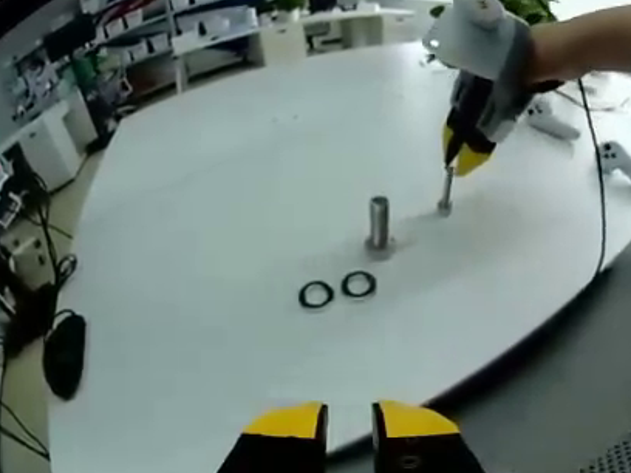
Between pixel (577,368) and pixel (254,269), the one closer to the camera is pixel (577,368).
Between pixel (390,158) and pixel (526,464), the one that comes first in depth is pixel (526,464).
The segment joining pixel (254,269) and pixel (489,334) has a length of 10.0 inches.
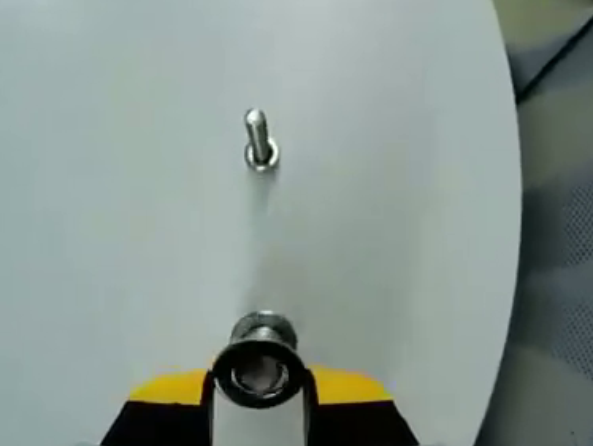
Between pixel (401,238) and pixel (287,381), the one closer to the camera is pixel (287,381).
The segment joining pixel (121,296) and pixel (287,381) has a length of 5.0 inches.
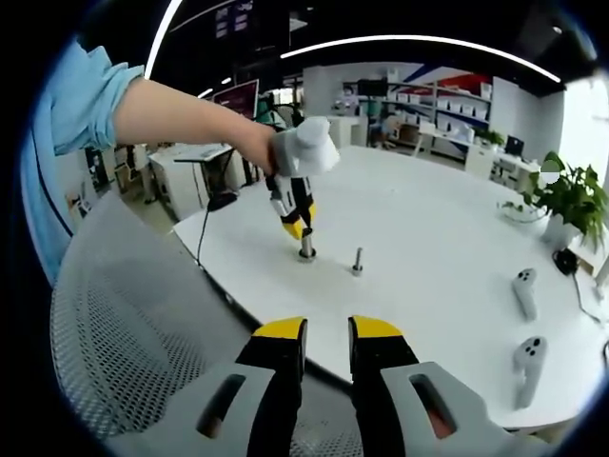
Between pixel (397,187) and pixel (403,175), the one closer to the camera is pixel (397,187).
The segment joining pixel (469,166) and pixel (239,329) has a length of 122.3 inches.
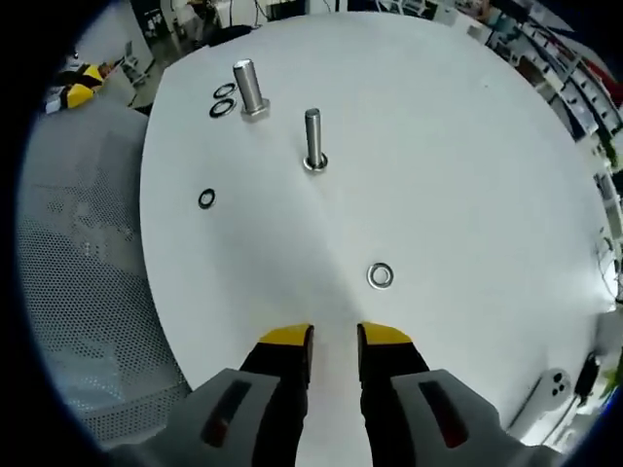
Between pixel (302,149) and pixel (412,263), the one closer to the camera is pixel (412,263).
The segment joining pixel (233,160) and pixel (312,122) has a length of 3.9 inches.
